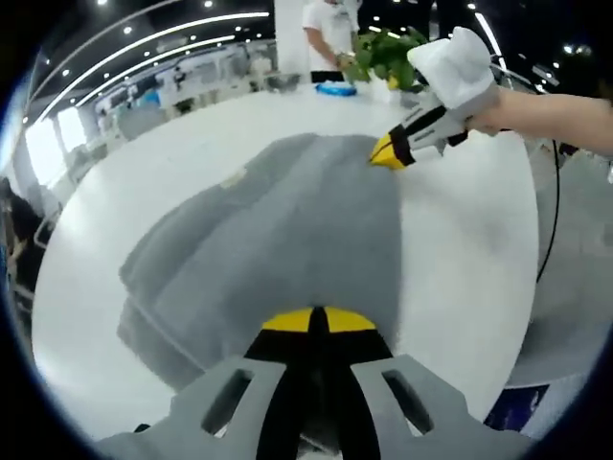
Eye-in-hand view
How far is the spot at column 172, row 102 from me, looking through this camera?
Close to 191.9 centimetres.
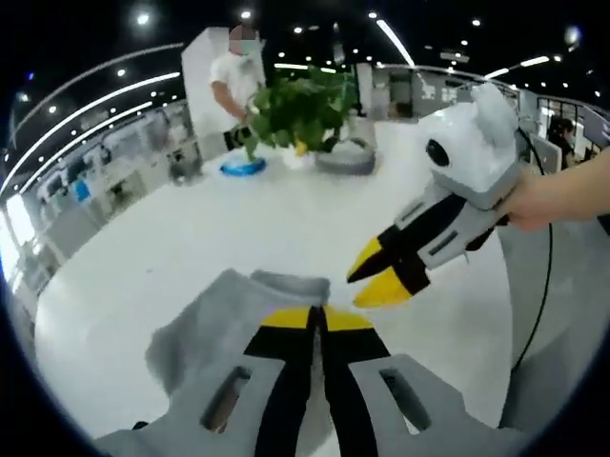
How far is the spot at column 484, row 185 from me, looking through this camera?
Close to 9.2 centimetres.
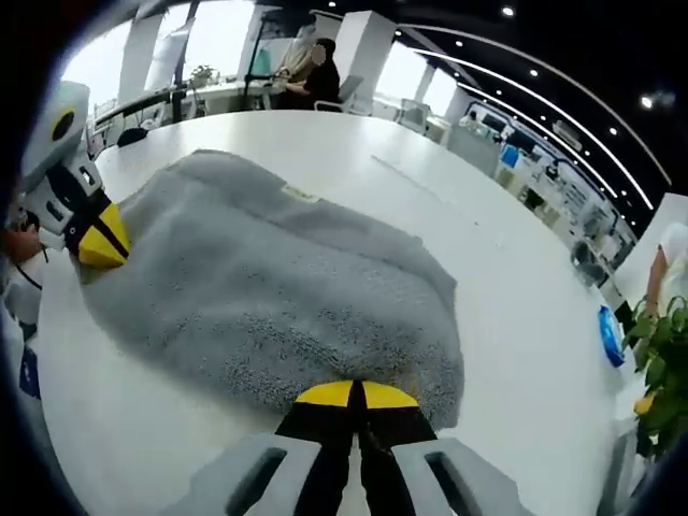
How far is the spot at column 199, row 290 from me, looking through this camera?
Close to 12.0 centimetres.
